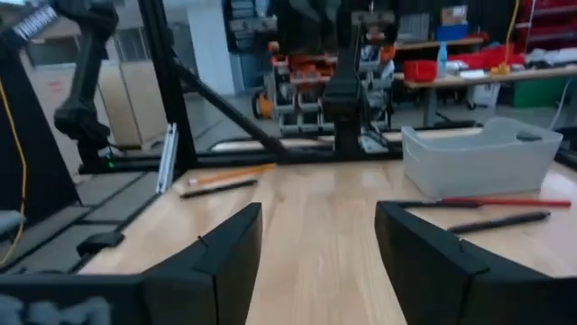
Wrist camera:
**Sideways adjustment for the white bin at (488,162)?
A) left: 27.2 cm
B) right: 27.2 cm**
B

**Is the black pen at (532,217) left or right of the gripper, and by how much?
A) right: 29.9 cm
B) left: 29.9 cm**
A

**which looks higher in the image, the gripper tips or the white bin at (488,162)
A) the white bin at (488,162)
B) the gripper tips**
A

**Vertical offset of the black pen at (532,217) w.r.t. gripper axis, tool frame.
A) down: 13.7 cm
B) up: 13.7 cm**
A

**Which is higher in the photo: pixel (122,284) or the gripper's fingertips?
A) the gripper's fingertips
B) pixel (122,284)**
A

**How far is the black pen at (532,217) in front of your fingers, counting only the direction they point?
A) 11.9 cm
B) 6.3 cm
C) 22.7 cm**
C

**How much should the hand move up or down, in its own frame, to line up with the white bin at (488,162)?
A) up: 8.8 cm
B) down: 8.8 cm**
B

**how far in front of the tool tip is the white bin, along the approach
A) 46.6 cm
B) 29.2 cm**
B

